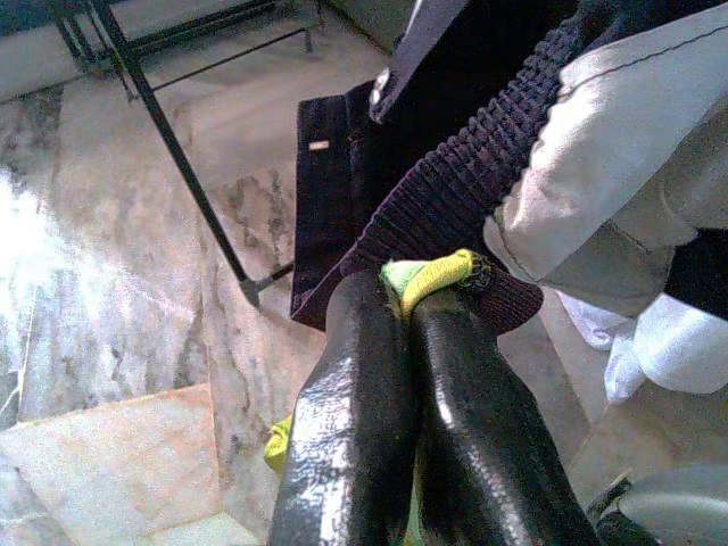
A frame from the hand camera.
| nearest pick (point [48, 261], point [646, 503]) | point [646, 503] |
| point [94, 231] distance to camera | 36 inches |
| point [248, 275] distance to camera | 35 inches |
